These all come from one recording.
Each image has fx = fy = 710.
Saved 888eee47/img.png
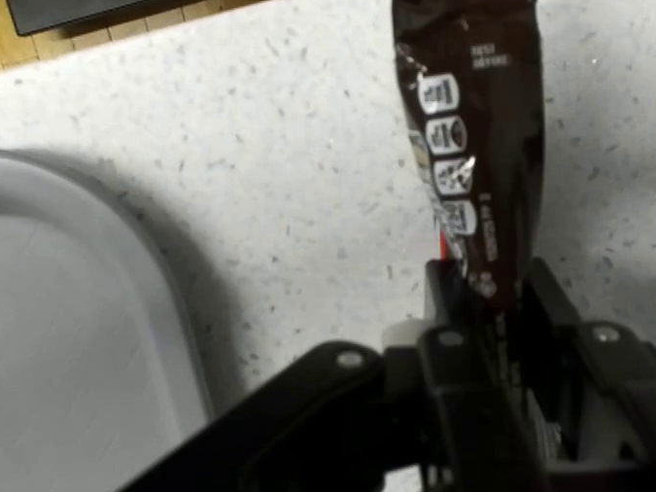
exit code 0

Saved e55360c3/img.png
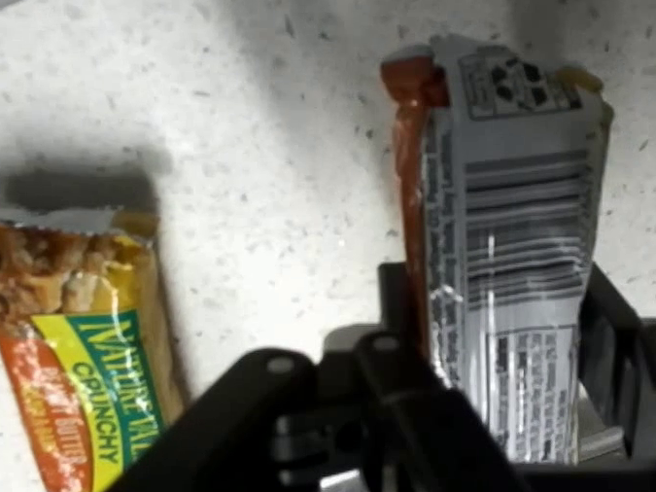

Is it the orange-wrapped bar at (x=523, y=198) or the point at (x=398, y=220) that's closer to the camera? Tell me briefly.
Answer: The orange-wrapped bar at (x=523, y=198).
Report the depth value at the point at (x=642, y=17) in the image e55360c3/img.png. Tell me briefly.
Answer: That's 173 mm.
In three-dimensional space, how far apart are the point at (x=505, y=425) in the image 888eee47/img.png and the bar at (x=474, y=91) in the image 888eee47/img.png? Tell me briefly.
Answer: About 65 mm.
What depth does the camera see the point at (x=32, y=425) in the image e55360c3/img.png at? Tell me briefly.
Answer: Maybe 194 mm.
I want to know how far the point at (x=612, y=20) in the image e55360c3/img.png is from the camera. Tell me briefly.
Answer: About 173 mm.
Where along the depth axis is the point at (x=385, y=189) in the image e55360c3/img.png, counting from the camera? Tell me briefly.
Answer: Around 192 mm.
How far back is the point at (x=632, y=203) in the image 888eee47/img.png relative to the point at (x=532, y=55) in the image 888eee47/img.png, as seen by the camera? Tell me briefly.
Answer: Approximately 56 mm.
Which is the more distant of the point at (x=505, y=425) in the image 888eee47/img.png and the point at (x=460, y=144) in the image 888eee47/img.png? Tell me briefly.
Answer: The point at (x=460, y=144) in the image 888eee47/img.png, it's more distant.
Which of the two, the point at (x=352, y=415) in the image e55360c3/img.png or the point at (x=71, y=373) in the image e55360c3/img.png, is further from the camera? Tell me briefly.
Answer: The point at (x=71, y=373) in the image e55360c3/img.png lies farther out.
